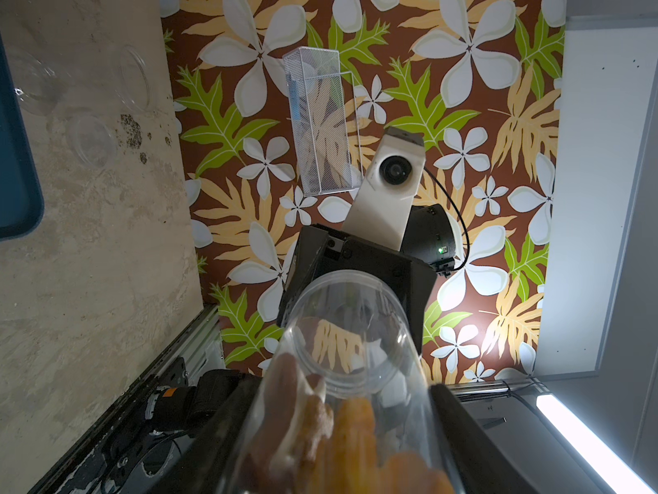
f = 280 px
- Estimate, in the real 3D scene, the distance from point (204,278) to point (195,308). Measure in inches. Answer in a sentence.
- The segment joining point (204,278) and point (195,308) has a length of 4.4 in.
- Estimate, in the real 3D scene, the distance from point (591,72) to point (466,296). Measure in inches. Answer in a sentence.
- The segment joining point (591,72) and point (466,296) has a length of 24.6 in.
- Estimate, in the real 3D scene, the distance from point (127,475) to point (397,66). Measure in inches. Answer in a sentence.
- The segment joining point (127,475) and point (397,66) has a length of 35.2 in.
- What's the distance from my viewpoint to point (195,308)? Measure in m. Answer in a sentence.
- Point (195,308) appears at a camera distance of 0.674 m.
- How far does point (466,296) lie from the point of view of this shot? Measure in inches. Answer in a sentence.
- In camera coordinates, point (466,296) has a depth of 30.2 in.
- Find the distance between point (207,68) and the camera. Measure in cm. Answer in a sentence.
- The depth of point (207,68) is 66.5 cm.
